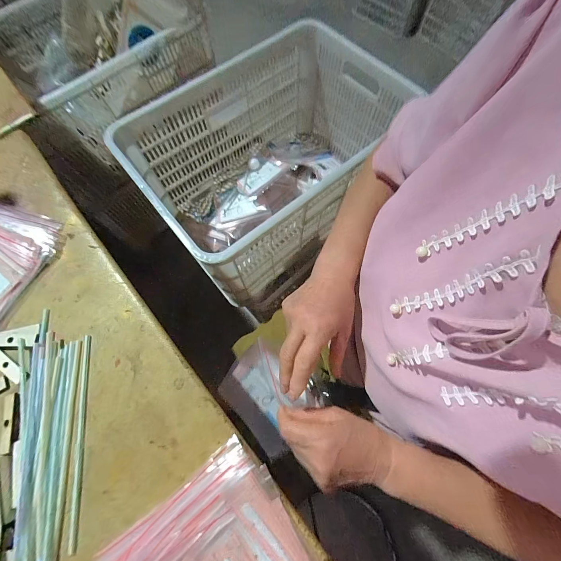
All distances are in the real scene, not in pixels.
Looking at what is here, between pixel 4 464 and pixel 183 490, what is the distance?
0.645 ft

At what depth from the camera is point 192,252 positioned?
471 mm

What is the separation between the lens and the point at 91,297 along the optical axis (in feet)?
1.141

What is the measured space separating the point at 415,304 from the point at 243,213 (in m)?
0.593

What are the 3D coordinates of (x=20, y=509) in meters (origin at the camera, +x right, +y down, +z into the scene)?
(-0.260, 0.230, 0.266)

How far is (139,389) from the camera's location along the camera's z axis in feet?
1.012

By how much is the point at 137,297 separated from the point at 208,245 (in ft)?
1.500

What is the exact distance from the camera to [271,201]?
79.7 cm

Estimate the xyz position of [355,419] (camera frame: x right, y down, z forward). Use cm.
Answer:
(8.7, 16.0, 30.7)

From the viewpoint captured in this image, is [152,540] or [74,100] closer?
[152,540]

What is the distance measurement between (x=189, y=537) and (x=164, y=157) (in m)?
0.740

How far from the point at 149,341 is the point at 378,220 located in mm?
310

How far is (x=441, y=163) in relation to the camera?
0.744ft

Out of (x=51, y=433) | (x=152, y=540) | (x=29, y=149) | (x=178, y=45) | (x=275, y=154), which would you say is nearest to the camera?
(x=152, y=540)

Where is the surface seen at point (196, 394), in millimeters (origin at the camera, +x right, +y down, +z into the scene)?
(-96, 130, 304)

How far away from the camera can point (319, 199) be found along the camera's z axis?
579mm

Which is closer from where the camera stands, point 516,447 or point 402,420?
point 516,447

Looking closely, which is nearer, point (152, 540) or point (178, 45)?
point (152, 540)

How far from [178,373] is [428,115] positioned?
389mm

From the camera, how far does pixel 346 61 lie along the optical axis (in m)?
0.636

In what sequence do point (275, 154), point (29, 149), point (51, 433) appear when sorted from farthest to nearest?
point (275, 154) → point (29, 149) → point (51, 433)

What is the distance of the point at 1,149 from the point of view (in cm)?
41.6

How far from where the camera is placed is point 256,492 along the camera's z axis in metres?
0.264
